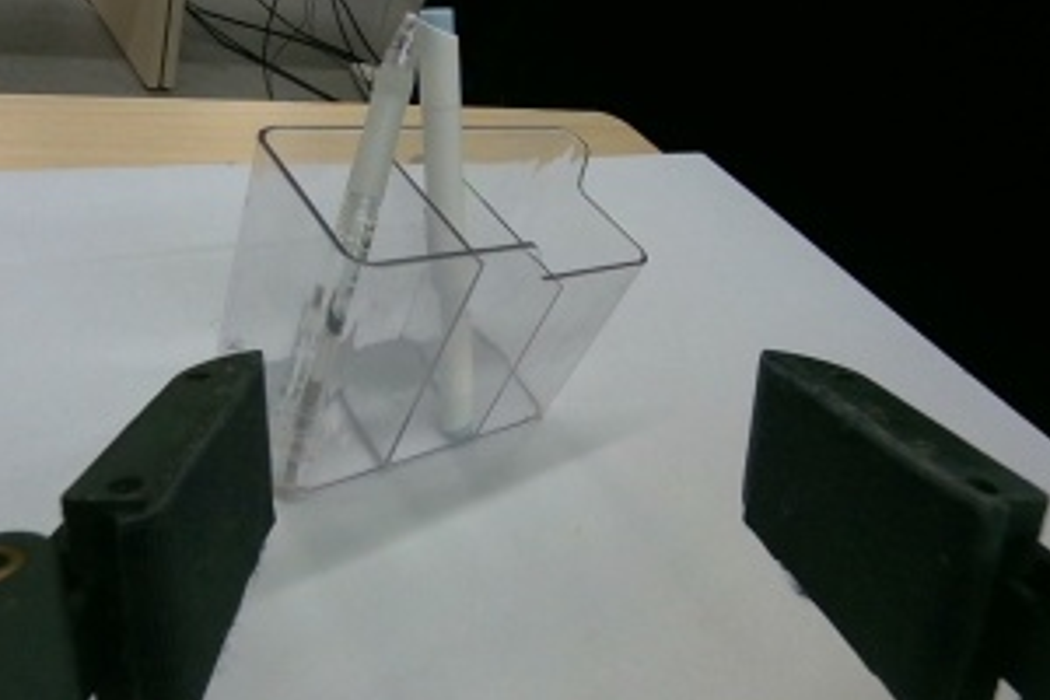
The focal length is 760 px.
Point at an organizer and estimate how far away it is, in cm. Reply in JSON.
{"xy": [488, 288], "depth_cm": 22.1}
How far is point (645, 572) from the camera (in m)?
0.278
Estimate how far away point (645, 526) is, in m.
0.295
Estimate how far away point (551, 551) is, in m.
0.270
